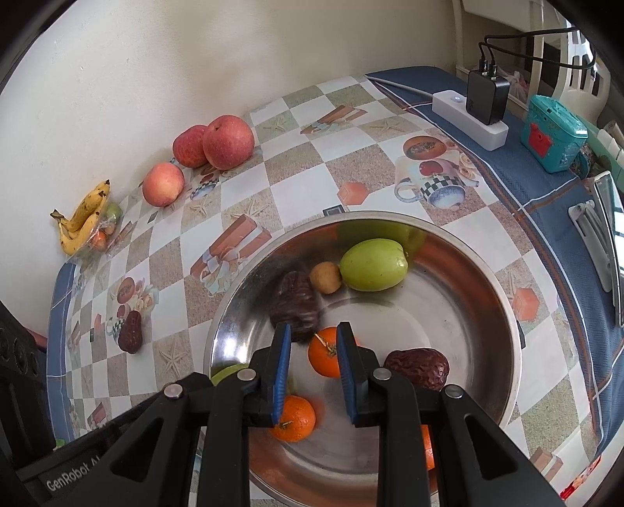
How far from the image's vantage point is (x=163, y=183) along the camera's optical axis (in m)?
0.291

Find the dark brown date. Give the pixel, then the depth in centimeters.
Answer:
(416,367), 13.1 centimeters

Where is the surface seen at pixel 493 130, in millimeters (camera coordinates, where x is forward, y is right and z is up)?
(190, 221, 167)

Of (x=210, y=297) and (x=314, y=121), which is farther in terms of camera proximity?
(x=314, y=121)

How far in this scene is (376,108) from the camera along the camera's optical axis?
11.44 inches

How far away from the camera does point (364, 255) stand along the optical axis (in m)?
0.166

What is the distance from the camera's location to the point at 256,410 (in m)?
0.067

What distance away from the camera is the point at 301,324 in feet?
0.556

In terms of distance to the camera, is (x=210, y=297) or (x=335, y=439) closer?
(x=335, y=439)

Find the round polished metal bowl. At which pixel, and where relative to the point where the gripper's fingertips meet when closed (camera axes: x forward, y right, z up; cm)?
(487, 280), offset (0.4, 12.2, 2.8)

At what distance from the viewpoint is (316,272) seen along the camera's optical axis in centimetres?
18.6

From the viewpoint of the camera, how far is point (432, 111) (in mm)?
262

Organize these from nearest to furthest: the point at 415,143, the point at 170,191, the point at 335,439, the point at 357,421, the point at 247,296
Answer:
the point at 357,421 < the point at 335,439 < the point at 247,296 < the point at 415,143 < the point at 170,191

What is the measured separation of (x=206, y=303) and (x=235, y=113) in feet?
1.201

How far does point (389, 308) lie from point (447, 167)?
16.1cm

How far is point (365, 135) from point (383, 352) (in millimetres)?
238

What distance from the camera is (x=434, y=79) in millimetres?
300

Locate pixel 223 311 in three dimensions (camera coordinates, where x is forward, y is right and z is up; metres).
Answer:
(0.182, -0.071, -0.035)

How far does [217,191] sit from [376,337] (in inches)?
10.33
